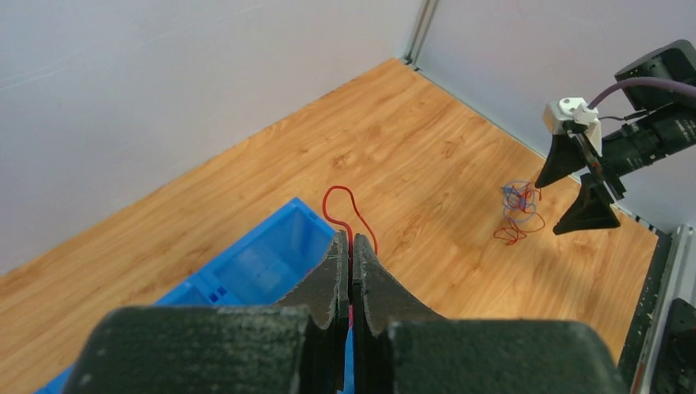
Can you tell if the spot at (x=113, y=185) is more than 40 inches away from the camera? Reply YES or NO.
NO
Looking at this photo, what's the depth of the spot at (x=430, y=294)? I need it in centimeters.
Roughly 54.7 centimeters from the viewpoint.
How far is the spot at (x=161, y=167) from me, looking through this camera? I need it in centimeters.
It's roughly 53.7 centimeters from the lens.
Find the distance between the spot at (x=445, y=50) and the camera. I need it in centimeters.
Its depth is about 88.3 centimeters.
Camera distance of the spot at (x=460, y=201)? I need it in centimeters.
About 66.5 centimeters from the camera.
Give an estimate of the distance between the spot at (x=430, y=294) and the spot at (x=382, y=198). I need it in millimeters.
Looks like 185 millimeters.
